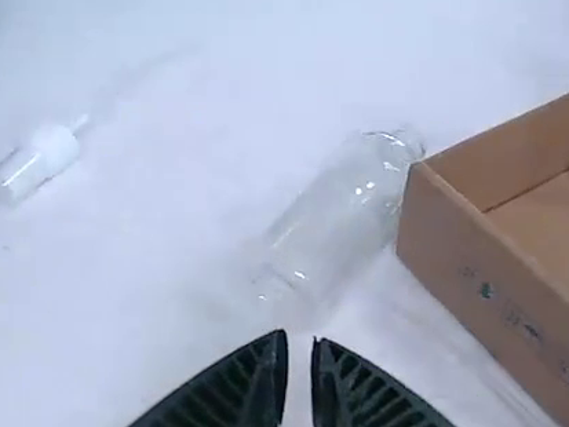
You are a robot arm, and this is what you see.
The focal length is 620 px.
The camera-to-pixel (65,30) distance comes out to 0.42 m.
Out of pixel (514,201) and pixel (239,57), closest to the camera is pixel (514,201).
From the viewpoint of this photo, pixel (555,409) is 0.21 m away.
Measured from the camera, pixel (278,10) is 0.44 m away.
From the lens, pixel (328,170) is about 0.32 m away.
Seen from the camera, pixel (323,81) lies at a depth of 0.38 m.
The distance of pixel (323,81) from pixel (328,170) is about 0.08 m.
